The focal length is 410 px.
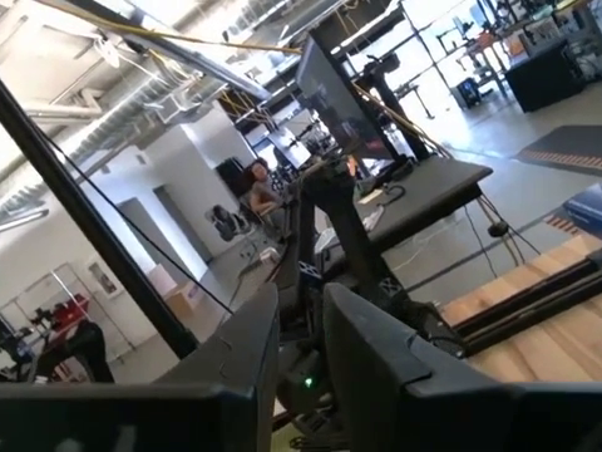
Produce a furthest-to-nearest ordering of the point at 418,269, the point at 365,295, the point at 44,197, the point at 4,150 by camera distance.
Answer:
the point at 44,197, the point at 4,150, the point at 418,269, the point at 365,295

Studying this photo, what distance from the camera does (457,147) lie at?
204.86 inches

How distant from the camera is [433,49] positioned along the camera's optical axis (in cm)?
519.9

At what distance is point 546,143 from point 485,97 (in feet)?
6.675

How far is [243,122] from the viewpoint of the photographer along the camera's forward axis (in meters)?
5.399

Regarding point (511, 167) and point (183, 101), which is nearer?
point (511, 167)

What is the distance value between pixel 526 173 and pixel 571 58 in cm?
199.4

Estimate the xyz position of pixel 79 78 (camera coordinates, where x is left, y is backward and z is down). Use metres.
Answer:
(2.201, -3.833, -1.465)

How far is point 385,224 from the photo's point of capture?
1117 mm

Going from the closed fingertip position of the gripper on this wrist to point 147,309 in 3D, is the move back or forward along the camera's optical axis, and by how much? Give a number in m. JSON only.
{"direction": "forward", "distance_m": 0.602}

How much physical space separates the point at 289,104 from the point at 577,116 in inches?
121.83

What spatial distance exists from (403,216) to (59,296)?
5327mm

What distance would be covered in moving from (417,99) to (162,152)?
346.7 centimetres

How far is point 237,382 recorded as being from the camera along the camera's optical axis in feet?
0.189

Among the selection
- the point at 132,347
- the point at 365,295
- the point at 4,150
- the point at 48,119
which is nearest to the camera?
the point at 365,295

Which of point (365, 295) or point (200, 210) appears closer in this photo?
point (365, 295)

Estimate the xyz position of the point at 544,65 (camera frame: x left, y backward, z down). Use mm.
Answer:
(-2668, -4682, -1758)

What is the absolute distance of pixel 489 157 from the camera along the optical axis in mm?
4481

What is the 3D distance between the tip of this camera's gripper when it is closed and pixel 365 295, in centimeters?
61.1

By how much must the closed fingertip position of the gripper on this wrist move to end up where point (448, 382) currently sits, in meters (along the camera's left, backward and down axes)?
(-0.020, 0.050, 0.003)

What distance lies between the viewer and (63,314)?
4.979 m

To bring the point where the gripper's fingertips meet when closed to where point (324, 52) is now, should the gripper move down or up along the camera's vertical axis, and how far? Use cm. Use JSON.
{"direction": "up", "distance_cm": 46.5}

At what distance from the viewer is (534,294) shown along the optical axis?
741mm

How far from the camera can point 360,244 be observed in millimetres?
704

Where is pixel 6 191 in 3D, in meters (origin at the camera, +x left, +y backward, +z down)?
(3.534, -4.542, -0.414)

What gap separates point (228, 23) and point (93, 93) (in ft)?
5.469

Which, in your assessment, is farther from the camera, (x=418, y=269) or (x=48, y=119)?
(x=48, y=119)
